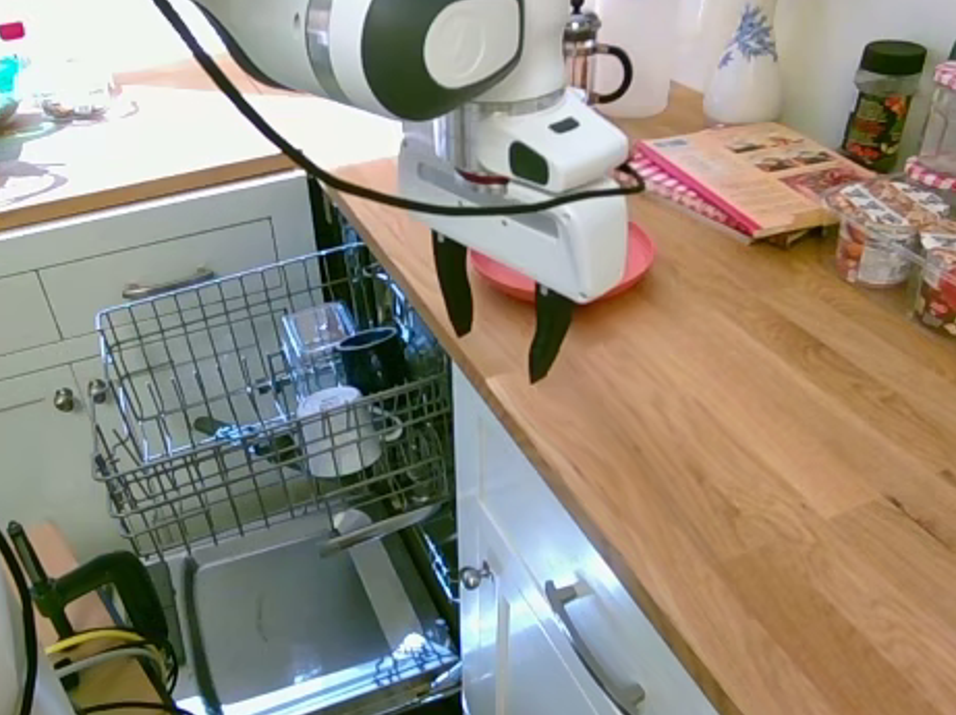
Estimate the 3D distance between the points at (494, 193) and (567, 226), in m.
0.071
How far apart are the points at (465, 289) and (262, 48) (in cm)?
26.0
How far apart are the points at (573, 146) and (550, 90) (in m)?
0.041
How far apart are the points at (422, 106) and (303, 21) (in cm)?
8.0
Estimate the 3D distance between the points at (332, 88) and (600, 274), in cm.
20.3
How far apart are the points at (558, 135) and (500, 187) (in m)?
0.059
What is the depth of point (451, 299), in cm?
65.7
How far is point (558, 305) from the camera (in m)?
0.566
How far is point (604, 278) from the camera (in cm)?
51.5
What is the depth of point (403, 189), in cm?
63.5
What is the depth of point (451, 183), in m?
0.587
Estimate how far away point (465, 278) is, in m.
0.645
